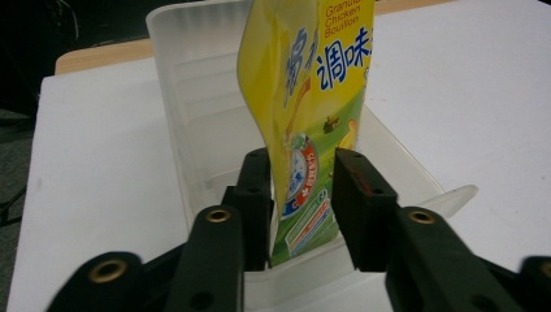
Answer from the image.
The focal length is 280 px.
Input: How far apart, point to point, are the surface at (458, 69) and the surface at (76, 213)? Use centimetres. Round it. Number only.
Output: 43
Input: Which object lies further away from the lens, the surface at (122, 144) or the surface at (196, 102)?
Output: surface at (122, 144)
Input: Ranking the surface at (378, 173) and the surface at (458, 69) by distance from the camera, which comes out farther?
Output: surface at (458, 69)
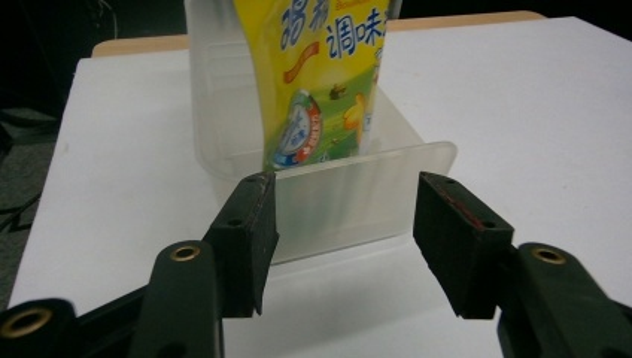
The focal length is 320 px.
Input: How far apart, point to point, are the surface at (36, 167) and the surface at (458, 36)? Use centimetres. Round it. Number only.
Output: 131
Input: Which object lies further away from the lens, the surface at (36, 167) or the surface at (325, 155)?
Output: surface at (36, 167)
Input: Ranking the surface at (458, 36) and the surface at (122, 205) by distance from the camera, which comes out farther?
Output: surface at (458, 36)
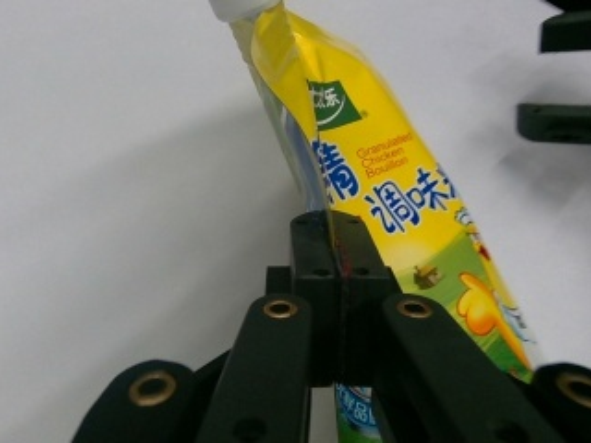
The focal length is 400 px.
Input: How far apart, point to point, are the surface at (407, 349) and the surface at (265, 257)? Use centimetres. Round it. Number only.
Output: 14
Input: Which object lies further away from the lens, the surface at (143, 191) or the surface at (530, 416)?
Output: surface at (143, 191)
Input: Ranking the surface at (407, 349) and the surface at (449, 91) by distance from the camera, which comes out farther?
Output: surface at (449, 91)
